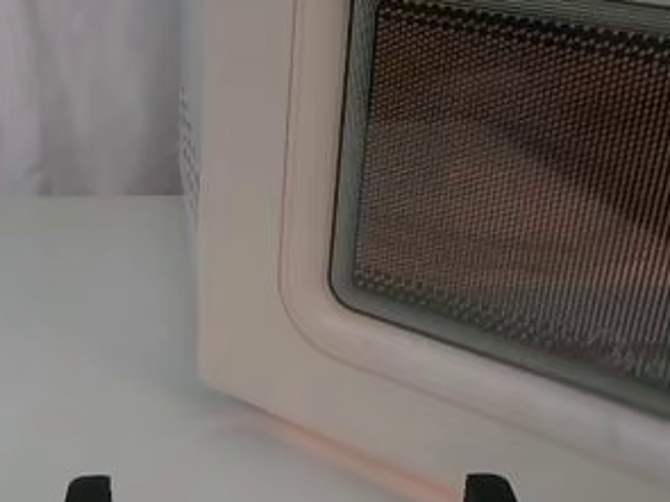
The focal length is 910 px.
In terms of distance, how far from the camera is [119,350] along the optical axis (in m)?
0.43

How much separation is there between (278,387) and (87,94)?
343 mm

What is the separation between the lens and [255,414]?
1.297ft

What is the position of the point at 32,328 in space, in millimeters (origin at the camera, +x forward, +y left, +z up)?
(447, 153, -39)

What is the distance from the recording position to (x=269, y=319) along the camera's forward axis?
0.37 meters

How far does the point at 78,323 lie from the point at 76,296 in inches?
1.25

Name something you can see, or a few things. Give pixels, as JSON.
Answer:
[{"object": "door", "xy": [639, 230]}]

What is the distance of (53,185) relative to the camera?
0.66 metres

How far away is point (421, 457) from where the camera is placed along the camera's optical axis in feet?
1.17

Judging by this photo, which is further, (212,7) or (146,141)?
(146,141)

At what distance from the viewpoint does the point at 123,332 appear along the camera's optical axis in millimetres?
449

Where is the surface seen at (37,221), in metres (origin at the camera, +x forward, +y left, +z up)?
(0.565, 0.192, 0.019)

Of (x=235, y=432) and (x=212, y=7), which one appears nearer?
(x=212, y=7)

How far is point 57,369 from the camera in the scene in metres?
0.41

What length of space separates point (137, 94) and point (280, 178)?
0.34 meters

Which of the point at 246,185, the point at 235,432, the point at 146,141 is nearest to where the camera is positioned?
the point at 246,185

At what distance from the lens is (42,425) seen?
0.38 m

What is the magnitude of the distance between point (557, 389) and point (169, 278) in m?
0.26
